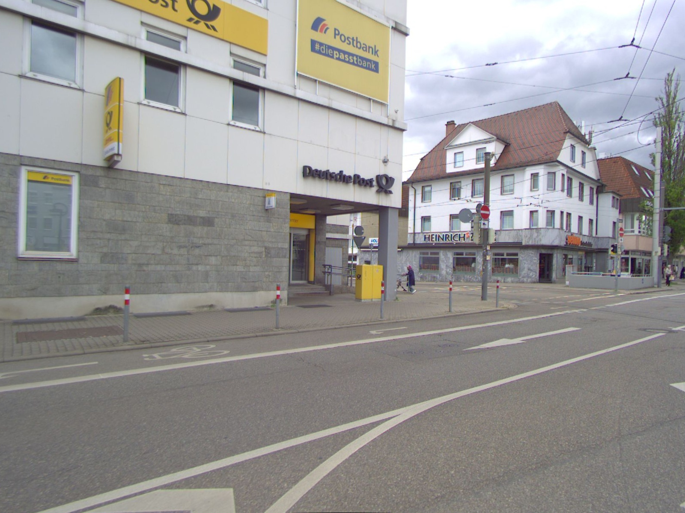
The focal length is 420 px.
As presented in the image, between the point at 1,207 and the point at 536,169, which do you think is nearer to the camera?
the point at 1,207

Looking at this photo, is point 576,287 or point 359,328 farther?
point 576,287

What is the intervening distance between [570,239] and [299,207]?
29129 millimetres

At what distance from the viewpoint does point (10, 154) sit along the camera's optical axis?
896 centimetres

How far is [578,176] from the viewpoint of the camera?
38551 millimetres

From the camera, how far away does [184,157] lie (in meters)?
11.2

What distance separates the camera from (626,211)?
47021mm

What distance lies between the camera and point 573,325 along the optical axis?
407 inches

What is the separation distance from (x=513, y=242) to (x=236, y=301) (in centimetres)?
2898

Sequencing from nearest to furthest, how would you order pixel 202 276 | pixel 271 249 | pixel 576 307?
pixel 202 276
pixel 271 249
pixel 576 307

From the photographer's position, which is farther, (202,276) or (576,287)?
(576,287)

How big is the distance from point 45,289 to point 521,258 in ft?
110

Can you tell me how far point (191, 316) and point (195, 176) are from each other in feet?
11.9

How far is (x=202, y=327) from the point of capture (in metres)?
8.87

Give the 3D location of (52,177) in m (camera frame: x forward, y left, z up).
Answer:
(9.49, 6.48, 1.71)

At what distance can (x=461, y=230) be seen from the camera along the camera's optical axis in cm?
3946

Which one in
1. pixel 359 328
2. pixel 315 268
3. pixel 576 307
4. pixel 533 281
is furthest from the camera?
pixel 533 281

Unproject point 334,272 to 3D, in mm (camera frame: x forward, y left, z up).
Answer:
(20234, 410, -720)

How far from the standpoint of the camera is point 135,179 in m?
10.5

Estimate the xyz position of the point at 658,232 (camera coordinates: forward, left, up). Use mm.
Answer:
(31781, -23953, 1725)

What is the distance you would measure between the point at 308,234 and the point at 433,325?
10.4 m

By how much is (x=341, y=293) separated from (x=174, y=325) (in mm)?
9116

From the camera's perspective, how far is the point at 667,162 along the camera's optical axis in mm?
38740
